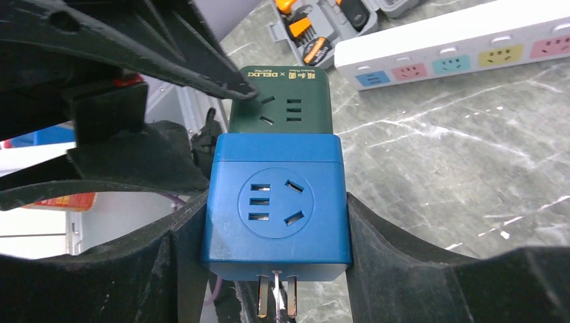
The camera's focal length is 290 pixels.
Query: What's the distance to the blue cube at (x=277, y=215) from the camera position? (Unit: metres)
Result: about 0.116 m
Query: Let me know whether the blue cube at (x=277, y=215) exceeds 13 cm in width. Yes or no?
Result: no
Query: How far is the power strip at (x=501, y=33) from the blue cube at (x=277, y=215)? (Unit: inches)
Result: about 10.4 in
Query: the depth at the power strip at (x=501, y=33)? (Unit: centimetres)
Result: about 25.0 cm
